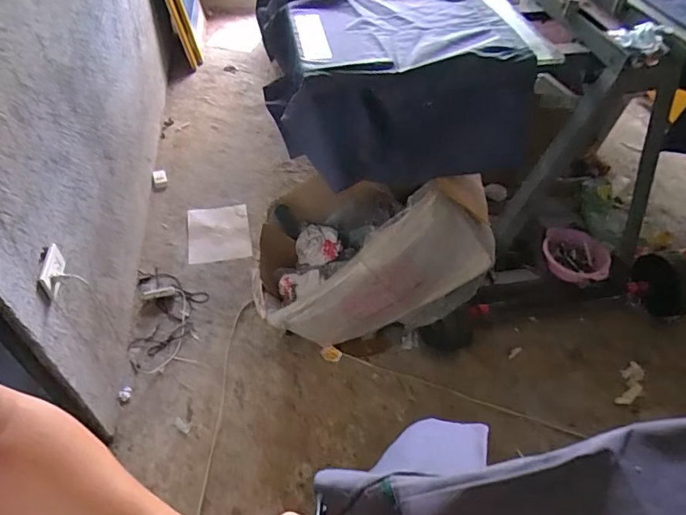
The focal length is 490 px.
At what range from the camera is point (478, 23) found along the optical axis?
1.291 meters

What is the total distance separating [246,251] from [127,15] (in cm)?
104.0

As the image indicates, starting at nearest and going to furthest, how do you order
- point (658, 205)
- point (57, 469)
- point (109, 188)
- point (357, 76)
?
point (57, 469)
point (357, 76)
point (109, 188)
point (658, 205)

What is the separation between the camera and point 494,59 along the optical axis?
1.152 m

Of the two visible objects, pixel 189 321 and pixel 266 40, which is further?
pixel 189 321

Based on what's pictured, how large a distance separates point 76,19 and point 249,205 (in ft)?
2.916

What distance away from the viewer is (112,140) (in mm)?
1562

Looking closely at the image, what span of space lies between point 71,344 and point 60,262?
8.01 inches

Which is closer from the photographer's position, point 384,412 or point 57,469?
point 57,469

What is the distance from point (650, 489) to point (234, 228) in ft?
5.297

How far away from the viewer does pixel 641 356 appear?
167.8 centimetres

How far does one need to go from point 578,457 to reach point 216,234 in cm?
156.3

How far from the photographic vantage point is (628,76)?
48.70 inches

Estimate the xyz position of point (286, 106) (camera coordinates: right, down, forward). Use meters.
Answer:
(-0.133, -0.356, 1.146)

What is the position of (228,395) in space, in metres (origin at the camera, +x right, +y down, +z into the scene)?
(-0.349, 0.417, 1.508)

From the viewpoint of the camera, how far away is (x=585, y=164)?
2183 mm

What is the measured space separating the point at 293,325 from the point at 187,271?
0.604 meters

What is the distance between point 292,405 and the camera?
1.511 meters

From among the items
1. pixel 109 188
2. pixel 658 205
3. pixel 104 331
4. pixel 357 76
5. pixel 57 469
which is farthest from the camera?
pixel 658 205

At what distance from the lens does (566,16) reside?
4.683 feet

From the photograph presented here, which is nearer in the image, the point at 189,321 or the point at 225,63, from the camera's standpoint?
the point at 189,321

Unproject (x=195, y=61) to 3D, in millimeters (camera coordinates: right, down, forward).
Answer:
(-763, -1013, 2484)

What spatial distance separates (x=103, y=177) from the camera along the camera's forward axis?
145.6cm
